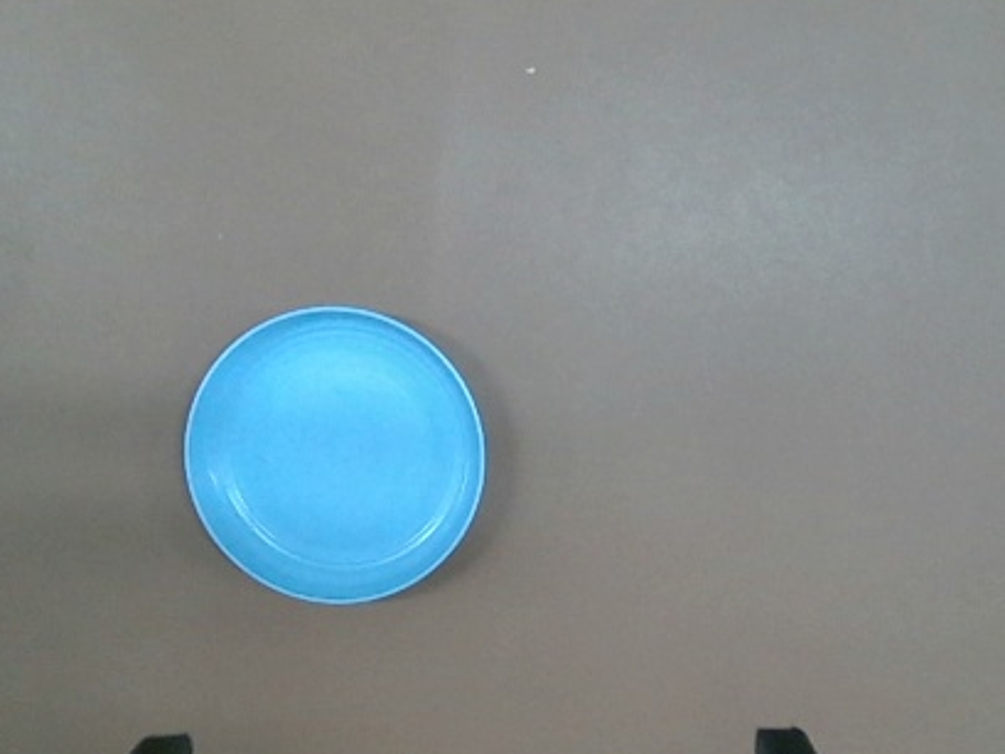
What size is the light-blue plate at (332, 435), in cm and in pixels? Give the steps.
Physical size ≈ 19.8 cm
Opposite edges: (185, 455), (482, 455)
Size in pixels = 482 − 185 = 297 px
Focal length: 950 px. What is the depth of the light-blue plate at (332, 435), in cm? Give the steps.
Distance = focal length × physical size / size in pixels = 950 × 19.8 / 297 = 63.3 cm
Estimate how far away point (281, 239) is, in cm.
63.3
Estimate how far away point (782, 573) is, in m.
0.654
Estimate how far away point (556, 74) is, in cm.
61.9
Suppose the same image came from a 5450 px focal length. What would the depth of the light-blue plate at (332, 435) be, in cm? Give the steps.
Distance = focal length × physical size / size in pixels = 5450 × 19.8 / 297 = 363.3 cm
